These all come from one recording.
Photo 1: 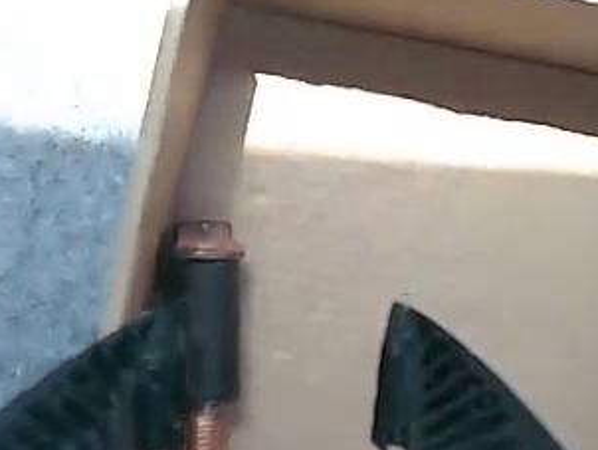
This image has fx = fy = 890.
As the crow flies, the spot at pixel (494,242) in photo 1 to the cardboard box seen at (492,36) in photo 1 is 5.4cm.
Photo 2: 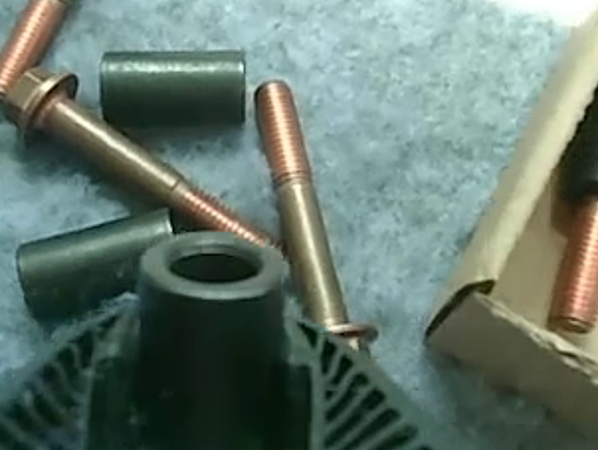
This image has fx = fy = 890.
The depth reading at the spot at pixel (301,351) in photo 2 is 11.9cm.
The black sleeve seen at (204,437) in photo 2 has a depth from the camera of 11.5cm.
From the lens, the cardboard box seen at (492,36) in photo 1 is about 22.7cm away.
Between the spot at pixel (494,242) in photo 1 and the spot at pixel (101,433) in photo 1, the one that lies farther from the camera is the spot at pixel (494,242) in photo 1.
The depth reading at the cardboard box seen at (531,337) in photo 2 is 15.9cm.
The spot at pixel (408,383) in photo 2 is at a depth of 20.3cm.
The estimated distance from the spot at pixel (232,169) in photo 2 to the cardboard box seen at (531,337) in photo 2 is 8.8cm.
